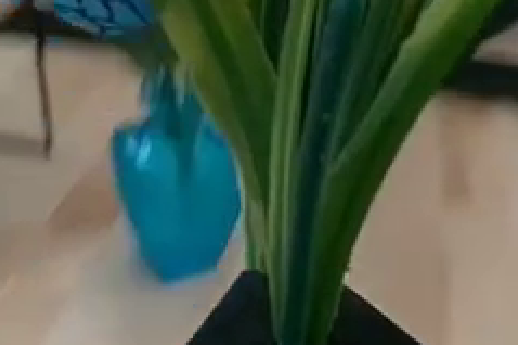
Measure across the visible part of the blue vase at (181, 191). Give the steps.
Real size ≈ 12.6 cm
Endpoints: (144, 85), (208, 270)
Size in the image = √((208 - 144)² + (270 - 85)²) = 196 px
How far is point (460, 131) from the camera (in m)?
0.645
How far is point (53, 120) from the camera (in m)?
0.644
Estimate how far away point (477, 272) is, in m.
0.480
